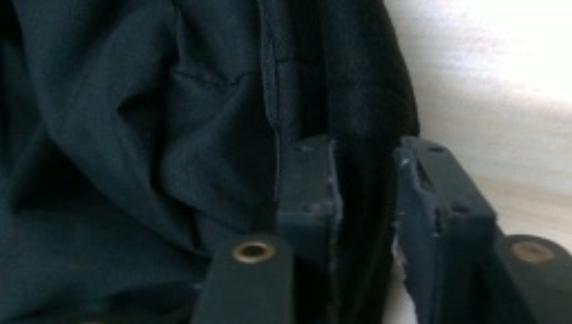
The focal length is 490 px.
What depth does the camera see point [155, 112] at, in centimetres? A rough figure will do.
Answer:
15 cm
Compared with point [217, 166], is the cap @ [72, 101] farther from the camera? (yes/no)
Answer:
yes
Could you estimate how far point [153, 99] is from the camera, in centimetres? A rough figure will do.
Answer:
15 cm
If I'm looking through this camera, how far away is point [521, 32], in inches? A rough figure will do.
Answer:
6 in
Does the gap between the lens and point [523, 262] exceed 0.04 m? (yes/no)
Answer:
yes
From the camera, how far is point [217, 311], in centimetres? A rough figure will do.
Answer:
6 cm
